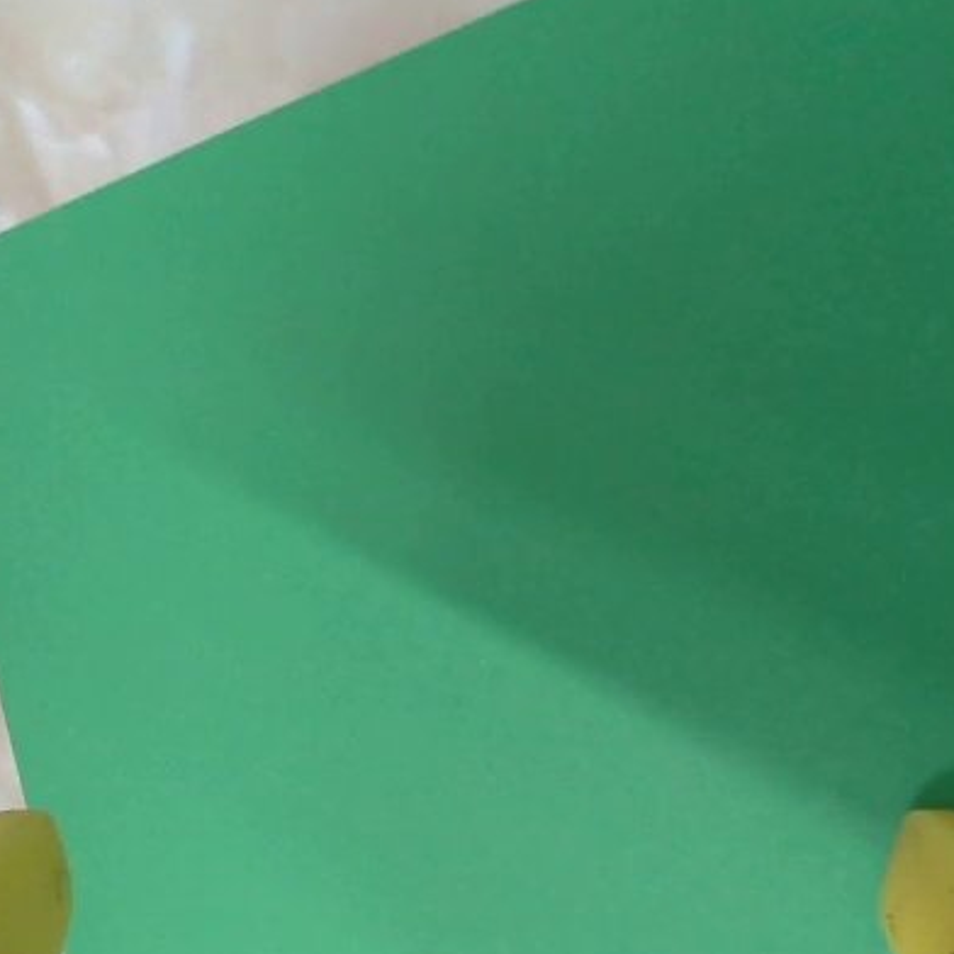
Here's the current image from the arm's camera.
Say how far the tool tip is from the sheet seen at x=551, y=509. (in cm) Round it.
approx. 4 centimeters
